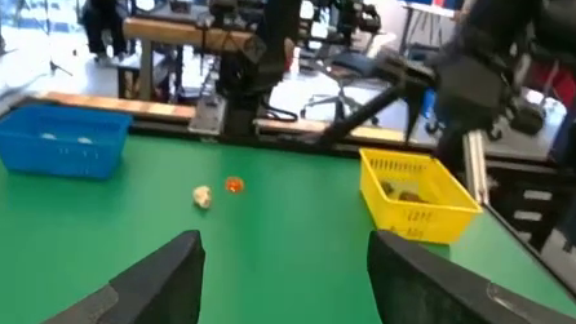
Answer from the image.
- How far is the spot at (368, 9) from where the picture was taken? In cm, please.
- The camera is 198.7 cm from the spot at (368, 9).
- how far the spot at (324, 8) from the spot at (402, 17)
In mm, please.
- The distance is about 2365 mm.
